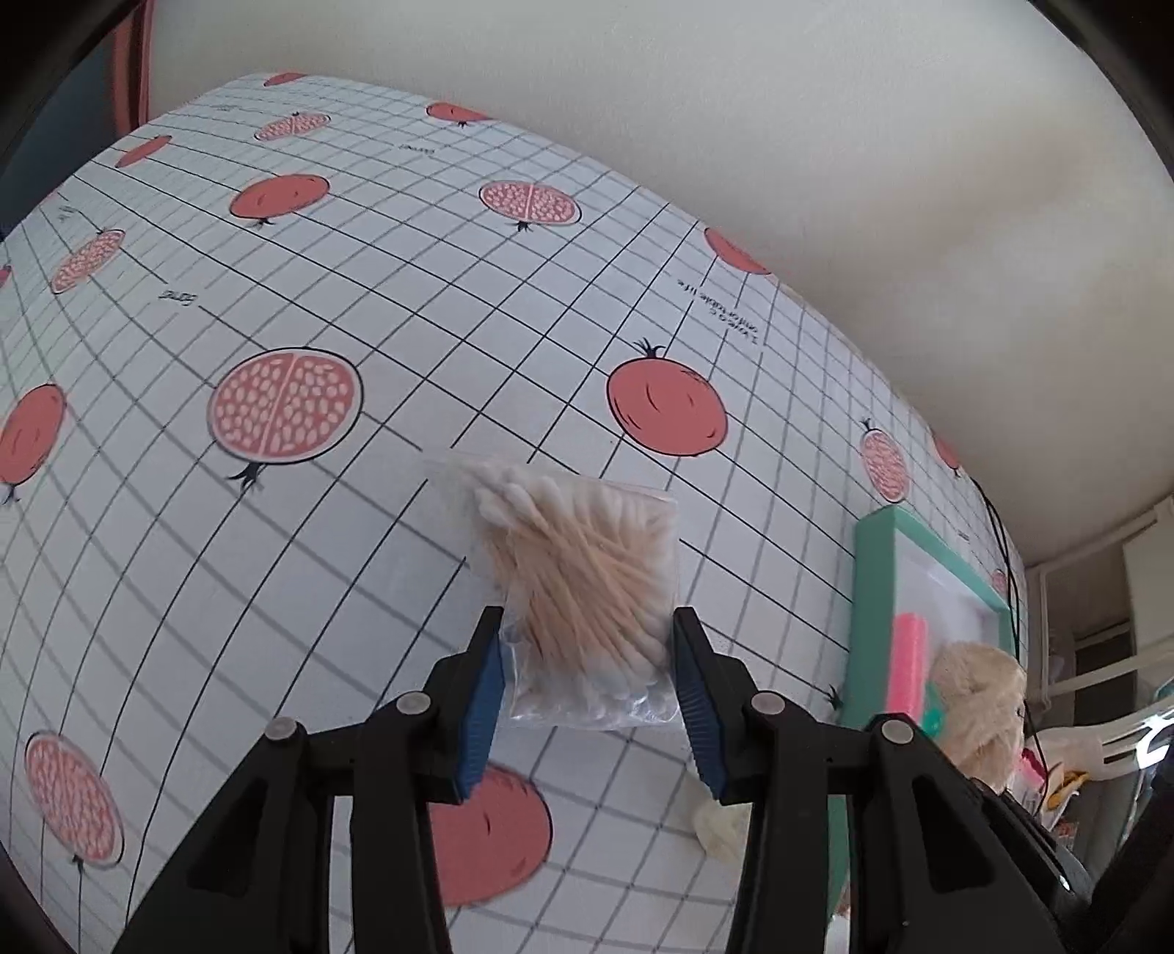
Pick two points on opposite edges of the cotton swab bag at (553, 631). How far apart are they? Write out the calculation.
Actual size: about 7.4 cm
Edge pixels: (553, 468), (554, 726)
Size in the image = sqrt((554 - 553)^2 + (726 - 468)^2) = 258 px
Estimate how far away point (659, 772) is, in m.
0.15
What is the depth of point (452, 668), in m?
0.09
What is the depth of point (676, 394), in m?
0.23
